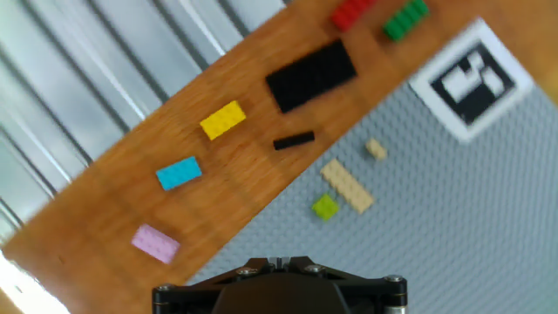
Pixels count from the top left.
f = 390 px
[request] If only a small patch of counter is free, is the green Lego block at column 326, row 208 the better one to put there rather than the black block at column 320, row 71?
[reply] yes
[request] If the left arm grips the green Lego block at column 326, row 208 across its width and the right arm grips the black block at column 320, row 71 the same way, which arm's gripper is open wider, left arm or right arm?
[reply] right arm
